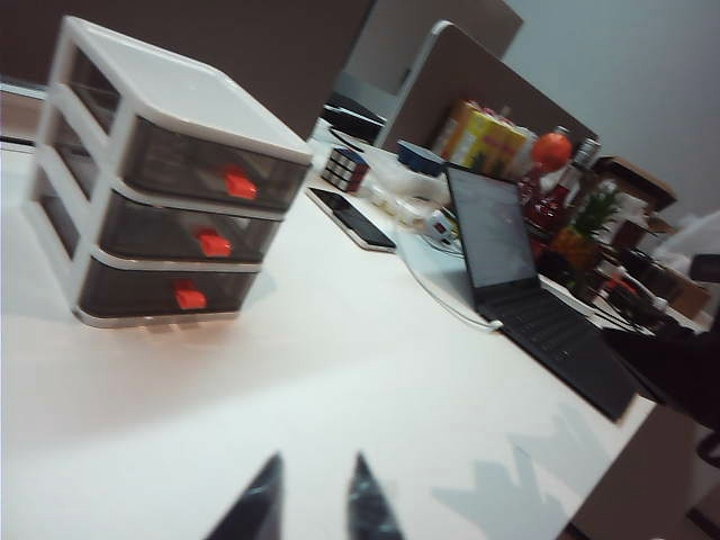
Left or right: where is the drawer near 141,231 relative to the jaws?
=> left
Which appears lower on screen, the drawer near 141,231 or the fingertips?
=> the fingertips
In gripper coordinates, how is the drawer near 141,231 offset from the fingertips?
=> 14.0 cm left; 5.8 cm down; 23.5 cm forward
